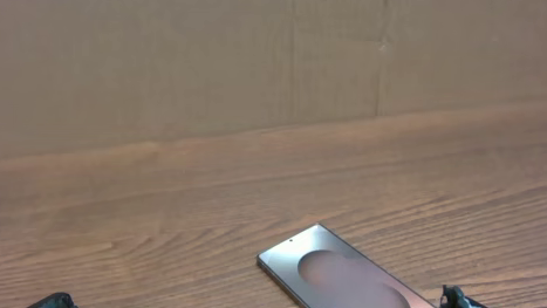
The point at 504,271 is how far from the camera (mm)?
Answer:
329
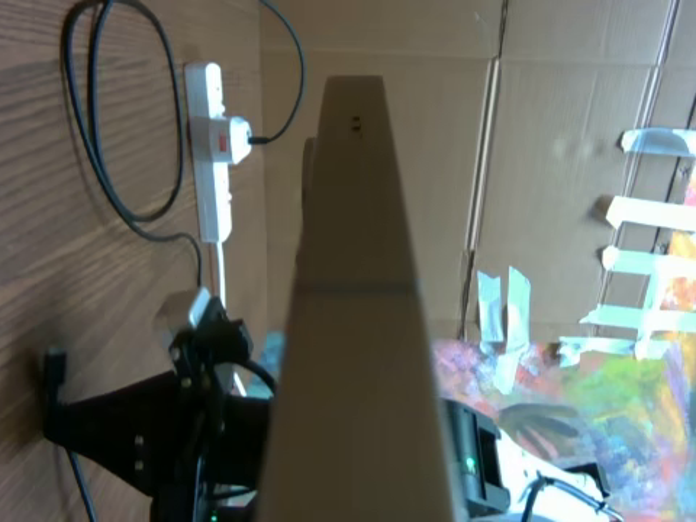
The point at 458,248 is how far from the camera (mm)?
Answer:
1027
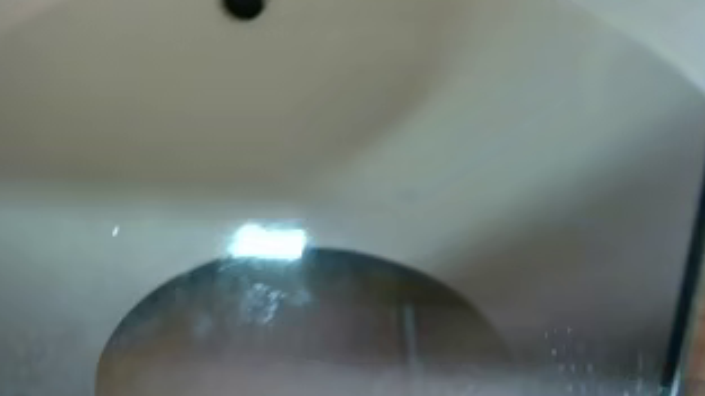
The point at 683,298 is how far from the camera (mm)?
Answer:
80
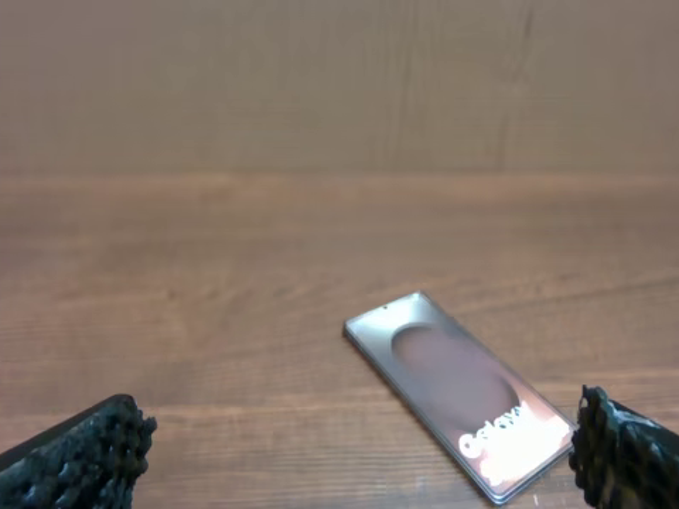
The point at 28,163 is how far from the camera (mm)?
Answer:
584
